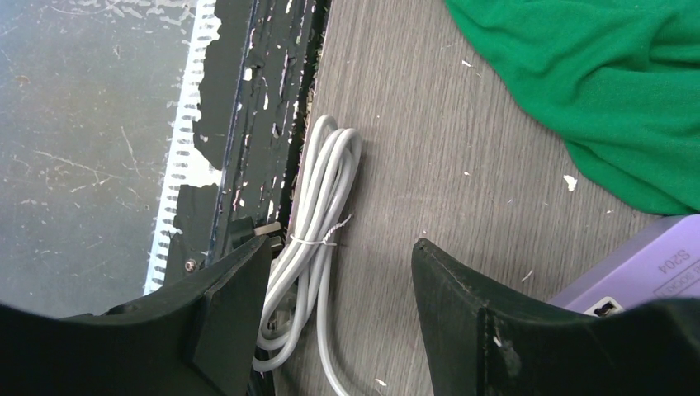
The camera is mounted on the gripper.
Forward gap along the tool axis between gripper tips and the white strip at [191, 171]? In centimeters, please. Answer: 14.7 cm
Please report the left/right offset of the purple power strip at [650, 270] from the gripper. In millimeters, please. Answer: 159 mm to the right
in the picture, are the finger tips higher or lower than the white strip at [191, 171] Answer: lower
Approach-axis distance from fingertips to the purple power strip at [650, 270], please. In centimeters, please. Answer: 0.7 cm
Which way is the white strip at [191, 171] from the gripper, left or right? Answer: left
